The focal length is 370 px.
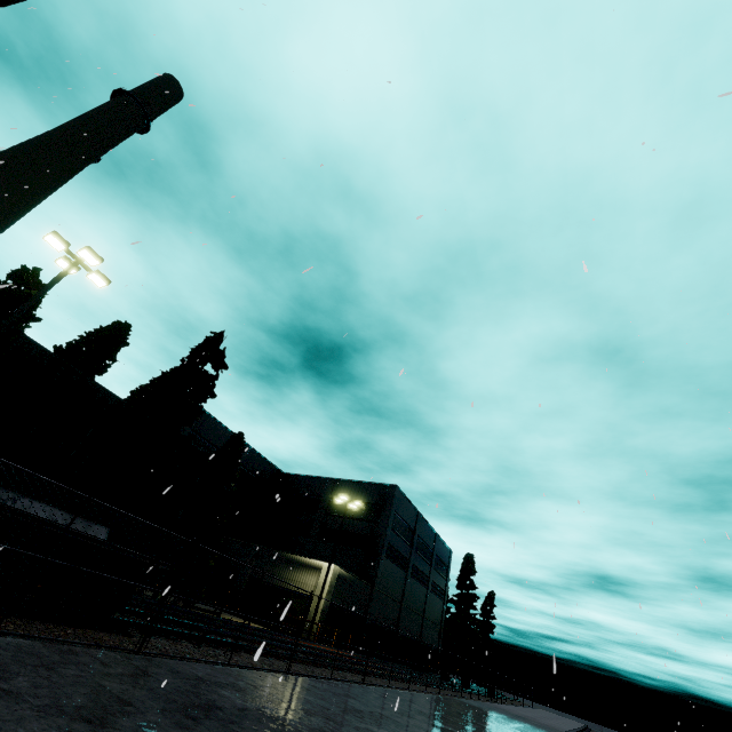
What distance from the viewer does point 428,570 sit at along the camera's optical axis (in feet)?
157

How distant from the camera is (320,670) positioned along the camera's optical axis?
1291 centimetres

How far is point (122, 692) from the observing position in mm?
4641

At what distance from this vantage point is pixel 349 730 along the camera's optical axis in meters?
6.49

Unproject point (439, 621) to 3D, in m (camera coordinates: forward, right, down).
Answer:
(50.47, 10.17, 35.25)

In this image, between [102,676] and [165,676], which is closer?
[102,676]

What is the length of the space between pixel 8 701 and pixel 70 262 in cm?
1570

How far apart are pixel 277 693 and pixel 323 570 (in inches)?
938

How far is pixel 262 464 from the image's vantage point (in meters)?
44.8

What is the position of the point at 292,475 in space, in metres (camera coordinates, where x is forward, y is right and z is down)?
(47.22, -9.52, 14.09)

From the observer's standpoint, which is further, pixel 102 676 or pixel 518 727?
pixel 518 727

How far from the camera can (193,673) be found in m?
6.78

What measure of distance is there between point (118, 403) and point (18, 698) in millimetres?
5770

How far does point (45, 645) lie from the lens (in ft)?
17.9

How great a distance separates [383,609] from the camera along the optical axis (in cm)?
3634

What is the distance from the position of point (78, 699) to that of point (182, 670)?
10.8 feet

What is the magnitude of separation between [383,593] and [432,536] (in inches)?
622

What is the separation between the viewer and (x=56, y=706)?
367cm

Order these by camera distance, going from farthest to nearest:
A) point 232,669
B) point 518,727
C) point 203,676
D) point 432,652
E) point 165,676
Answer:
1. point 432,652
2. point 518,727
3. point 232,669
4. point 203,676
5. point 165,676

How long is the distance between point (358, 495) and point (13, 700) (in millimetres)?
39699

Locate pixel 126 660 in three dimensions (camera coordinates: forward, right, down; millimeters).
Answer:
(6109, -4000, 4916)

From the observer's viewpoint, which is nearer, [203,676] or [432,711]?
[203,676]

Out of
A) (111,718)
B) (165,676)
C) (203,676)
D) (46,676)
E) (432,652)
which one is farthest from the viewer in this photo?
(432,652)
